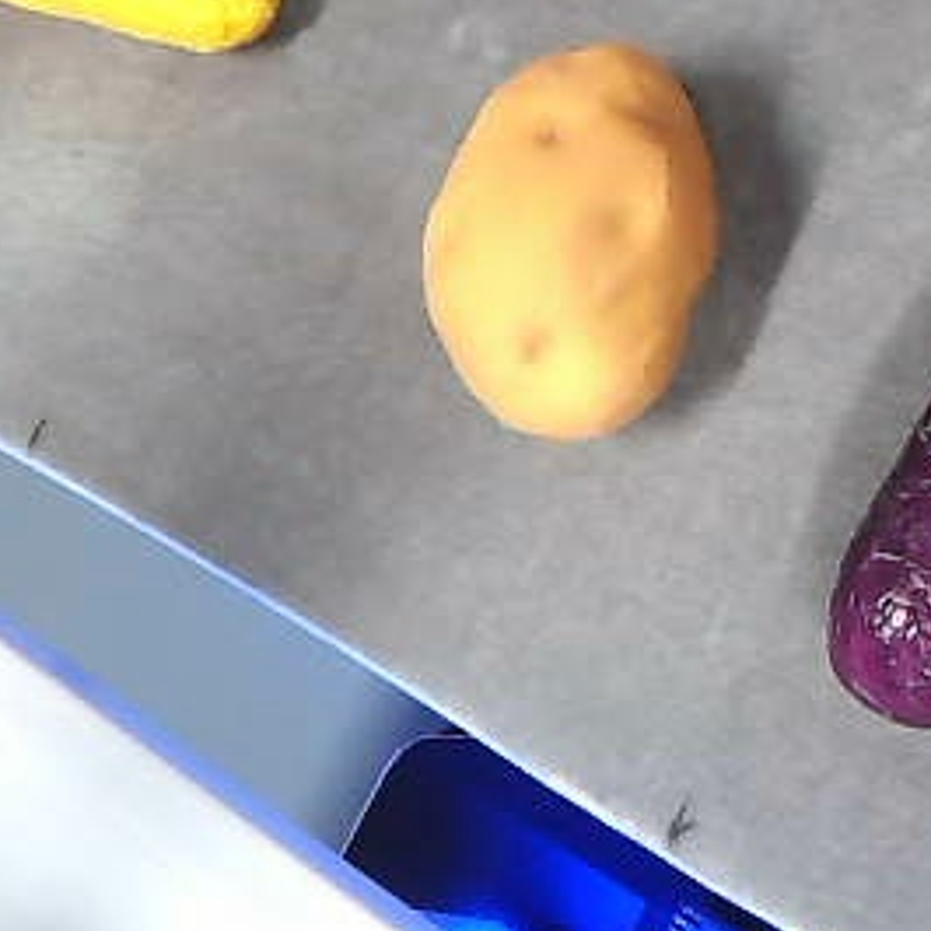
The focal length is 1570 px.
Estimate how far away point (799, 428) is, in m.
0.37
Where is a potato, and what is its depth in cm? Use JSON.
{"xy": [572, 218], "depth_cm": 34.3}
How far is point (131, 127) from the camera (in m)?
0.48
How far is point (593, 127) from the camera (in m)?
0.35
